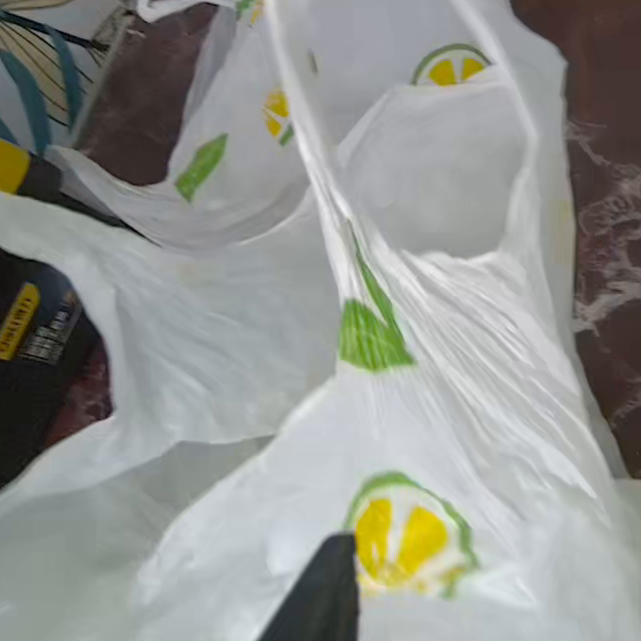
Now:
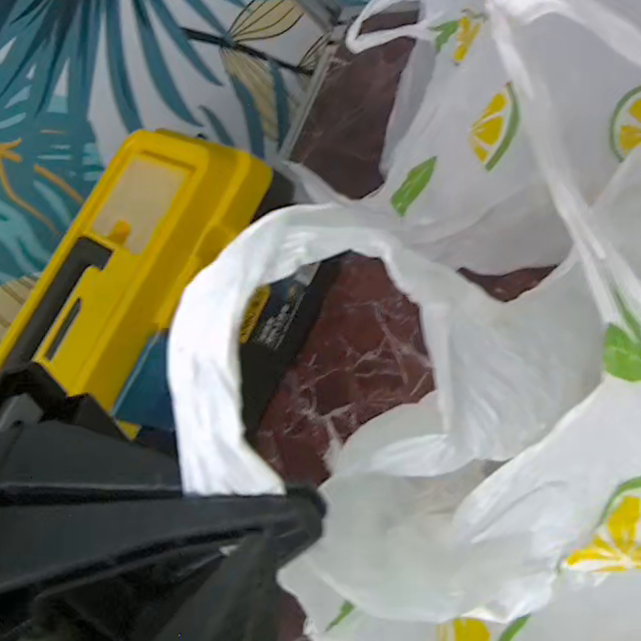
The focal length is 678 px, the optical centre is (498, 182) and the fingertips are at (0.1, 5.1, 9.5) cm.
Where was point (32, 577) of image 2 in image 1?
out of view
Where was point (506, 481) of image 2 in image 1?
[224, 496]
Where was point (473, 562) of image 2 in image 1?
[183, 599]
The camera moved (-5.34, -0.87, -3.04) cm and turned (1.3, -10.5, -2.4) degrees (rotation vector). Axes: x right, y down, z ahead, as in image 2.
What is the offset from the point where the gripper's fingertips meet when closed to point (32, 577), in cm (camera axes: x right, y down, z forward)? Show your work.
Same point in image 1: out of view, so can't triangulate
Depth ~ 15.7 cm
Right of the camera ~ -10.8 cm
Down from the camera ~ 8.5 cm
Offset = (right, down, depth) - fingertips = (-10.8, 8.5, 15.7) - (0.1, 5.1, 9.5) = (-10.9, 3.4, 6.2) cm
Between the fingers? no
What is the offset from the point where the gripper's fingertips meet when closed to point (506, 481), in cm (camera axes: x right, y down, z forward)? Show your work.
Same point in image 1: (224, 496)
Lens distortion: small
Without the rotation = (224, 496) rotated by (-1.3, 10.5, 2.4) degrees = (346, 488)
Shift in x = 346 - 506 = -160 px
Pixels from centre = 346 - 498 = -152 px
Depth = (focal length * move right - pixels from centre * move ahead) / shift = (678 * (-5.34) - (-152) * (-3.04)) / (-160) = (-3620.52 - 462.08) / (-160) = -4082.6 / (-160) = 25.5 cm
Right of the camera ~ 0.3 cm
Down from the camera ~ 10.5 cm
Offset = (right, down, depth) - fingertips = (0.3, 10.5, 25.5) - (0.1, 5.1, 9.5) = (0.2, 5.4, 16.0) cm
Between the fingers? no
